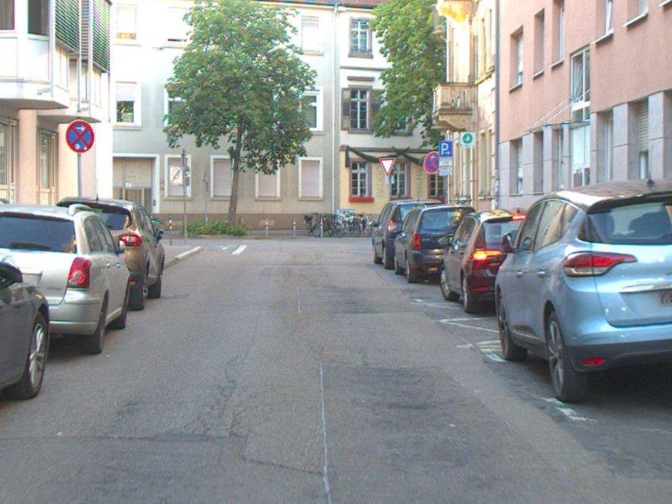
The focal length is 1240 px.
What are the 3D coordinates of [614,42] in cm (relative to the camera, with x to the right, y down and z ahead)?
(512, -367, 2284)

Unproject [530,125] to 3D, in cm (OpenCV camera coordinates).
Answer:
(487, -302, 3110)

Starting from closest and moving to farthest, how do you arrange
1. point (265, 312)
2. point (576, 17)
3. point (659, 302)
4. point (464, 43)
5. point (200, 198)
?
point (659, 302) → point (265, 312) → point (576, 17) → point (464, 43) → point (200, 198)

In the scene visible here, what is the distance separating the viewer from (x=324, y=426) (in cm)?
846

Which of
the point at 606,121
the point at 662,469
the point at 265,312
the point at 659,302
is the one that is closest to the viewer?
the point at 662,469

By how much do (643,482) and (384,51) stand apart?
59339 mm

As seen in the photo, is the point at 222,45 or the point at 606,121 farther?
the point at 222,45

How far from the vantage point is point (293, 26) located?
67.4m

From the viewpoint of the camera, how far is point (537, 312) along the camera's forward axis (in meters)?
11.0

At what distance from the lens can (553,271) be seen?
34.3 feet

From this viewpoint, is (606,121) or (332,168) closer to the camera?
(606,121)

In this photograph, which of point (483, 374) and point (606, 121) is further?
point (606, 121)

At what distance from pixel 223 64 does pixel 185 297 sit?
1522 inches

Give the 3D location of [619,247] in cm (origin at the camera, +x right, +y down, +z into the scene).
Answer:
(215, -3, 946)

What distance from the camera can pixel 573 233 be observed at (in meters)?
9.91

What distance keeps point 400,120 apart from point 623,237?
181ft

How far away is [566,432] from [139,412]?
10.2 feet

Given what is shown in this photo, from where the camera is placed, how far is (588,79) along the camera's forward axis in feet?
83.3

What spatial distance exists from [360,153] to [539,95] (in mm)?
39411

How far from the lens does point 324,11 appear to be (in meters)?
68.2

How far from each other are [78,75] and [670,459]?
23.3m

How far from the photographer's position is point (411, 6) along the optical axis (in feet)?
202

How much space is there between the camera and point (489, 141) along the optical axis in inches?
1519
